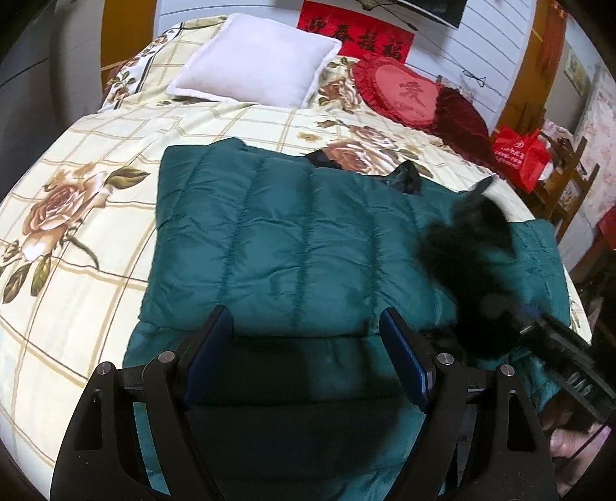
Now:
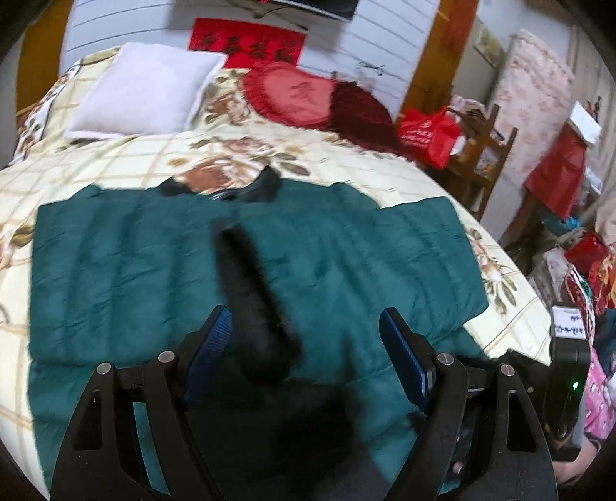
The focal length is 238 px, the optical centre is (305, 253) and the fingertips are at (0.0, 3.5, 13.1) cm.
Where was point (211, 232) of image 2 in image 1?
[398, 217]
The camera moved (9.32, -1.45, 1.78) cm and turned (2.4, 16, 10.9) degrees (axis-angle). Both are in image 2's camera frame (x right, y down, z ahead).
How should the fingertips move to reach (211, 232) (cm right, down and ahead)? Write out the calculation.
Match in image 1: (398, 217)
Lens distortion: too large to triangulate
Depth ≈ 18.4 cm
Right of the camera ≈ -7.7 cm
Down from the camera ≈ -1.7 cm
From the fingertips = (right, down, depth) − fingertips = (-7.7, -1.7, 18.4) − (0.0, 3.5, 13.1) = (-7.7, -5.2, 5.3) cm
Is that point where the fingertips would close? no
